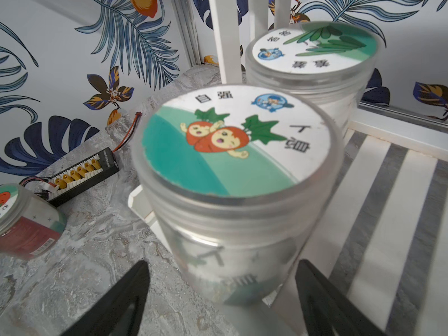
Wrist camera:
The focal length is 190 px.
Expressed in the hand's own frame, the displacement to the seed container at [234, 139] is 0.1 inches right, 2.4 inches up and 0.5 inches forward.
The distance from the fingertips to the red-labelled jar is 13.4 inches.
